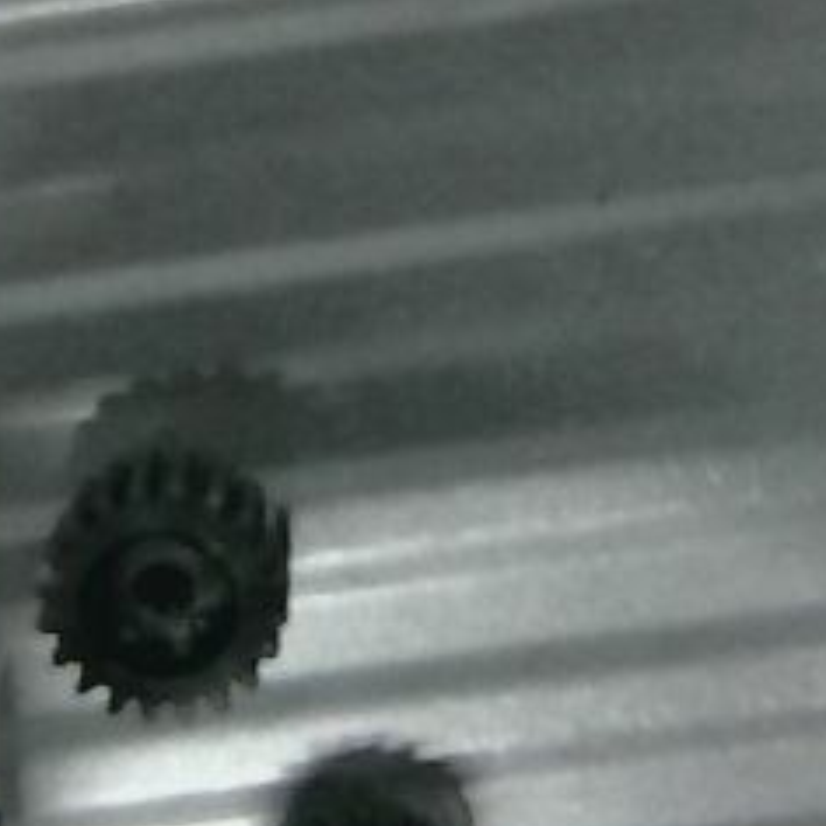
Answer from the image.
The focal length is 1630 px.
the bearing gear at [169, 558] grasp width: 2.0 cm
